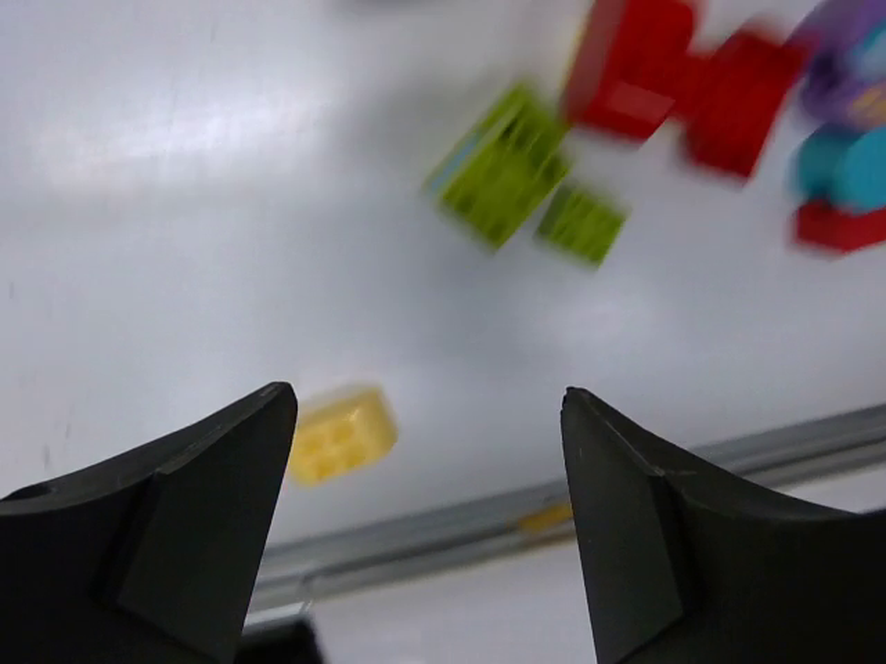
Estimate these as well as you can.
[request] Would the centre of the photo get closer to the purple lego at (845, 90) if the purple lego at (845, 90) were nudged slightly rightward?
[reply] no
[request] Would light from a torch held at the purple lego at (845, 90) have to travel left or right across the picture to reach the yellow lego at (342, 435)?
[reply] left
[request] With y growing downward, would a filter keeping objects whose y is smaller than the y of the yellow lego at (342, 435) keep the purple lego at (845, 90)?
[reply] yes
[request] If the gripper moved right, as seen from its wrist camera, would that carry it toward the yellow lego at (342, 435)?
[reply] no
